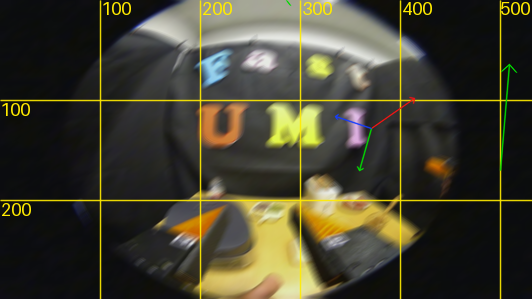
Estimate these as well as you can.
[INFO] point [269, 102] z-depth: 29.1in
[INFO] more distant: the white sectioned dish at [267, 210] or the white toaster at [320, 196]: the white sectioned dish
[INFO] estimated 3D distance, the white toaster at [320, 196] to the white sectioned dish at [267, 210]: 10.5in
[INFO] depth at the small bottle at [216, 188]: 23.5in
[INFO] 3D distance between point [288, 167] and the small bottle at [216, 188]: 16.7in
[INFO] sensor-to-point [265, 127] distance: 29.4in
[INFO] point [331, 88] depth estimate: 29.3in
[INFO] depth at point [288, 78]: 28.8in
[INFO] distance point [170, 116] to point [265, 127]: 25.4in
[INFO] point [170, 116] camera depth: 27.5in
